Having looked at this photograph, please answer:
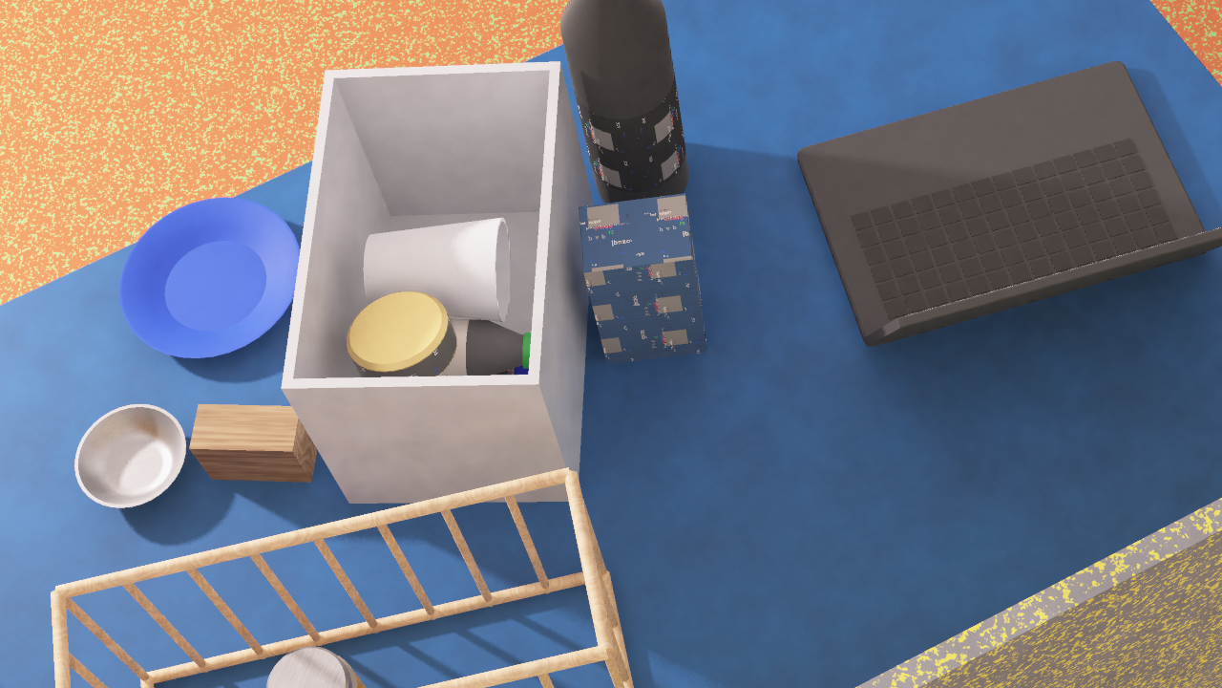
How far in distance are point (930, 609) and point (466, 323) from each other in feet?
1.465

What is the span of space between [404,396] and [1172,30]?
828 millimetres

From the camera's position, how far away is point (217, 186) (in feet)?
9.573

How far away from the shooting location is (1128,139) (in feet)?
5.626

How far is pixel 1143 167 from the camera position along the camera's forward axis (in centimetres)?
169.9

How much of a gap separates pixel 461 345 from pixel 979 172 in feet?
1.656

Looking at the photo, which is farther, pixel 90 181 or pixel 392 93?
pixel 90 181

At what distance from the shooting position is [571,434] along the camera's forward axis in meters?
1.595

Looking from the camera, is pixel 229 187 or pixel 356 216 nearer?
pixel 356 216

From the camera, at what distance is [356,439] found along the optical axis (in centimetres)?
153.2

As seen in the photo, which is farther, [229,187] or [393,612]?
[229,187]

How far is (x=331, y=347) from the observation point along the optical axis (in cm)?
157.1

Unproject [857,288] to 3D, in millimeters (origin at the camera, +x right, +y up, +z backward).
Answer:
(218, 49, -1677)

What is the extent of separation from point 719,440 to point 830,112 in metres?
0.353

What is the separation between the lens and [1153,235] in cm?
166.7

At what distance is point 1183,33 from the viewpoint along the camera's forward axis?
2841 millimetres

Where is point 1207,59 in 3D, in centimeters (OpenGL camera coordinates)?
(88.3, 42.1, -281.4)
